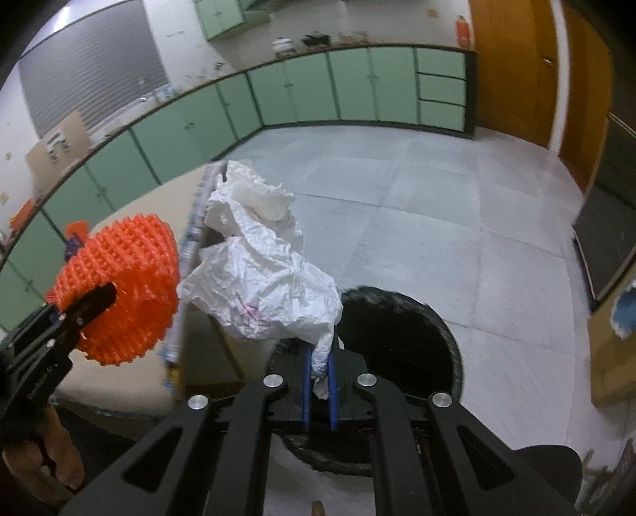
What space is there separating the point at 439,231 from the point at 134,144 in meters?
2.081

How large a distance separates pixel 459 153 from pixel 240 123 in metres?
2.052

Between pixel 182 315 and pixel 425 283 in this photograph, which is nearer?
pixel 182 315

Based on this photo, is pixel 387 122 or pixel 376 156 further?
pixel 387 122

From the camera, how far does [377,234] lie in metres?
1.003

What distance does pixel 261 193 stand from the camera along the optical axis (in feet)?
0.380

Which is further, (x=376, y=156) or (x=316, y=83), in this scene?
(x=316, y=83)

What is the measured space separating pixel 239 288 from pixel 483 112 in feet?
8.832

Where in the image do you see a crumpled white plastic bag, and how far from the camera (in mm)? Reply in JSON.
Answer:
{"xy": [262, 270], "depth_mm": 102}

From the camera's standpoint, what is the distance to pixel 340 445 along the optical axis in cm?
34.4

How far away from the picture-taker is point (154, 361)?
222mm

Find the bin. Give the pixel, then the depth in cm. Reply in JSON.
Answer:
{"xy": [402, 345], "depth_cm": 49.4}

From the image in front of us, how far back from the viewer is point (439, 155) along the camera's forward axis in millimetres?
1383

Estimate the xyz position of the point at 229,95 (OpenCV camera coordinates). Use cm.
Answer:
(-86.8, -172.9, 182.7)

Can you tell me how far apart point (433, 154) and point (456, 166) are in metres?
0.214

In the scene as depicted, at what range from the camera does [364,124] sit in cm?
189.0

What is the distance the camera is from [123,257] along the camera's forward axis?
115mm

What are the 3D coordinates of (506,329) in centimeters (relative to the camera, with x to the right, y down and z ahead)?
(63.5, 19.7, 62.8)

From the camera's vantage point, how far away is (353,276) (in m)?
0.892
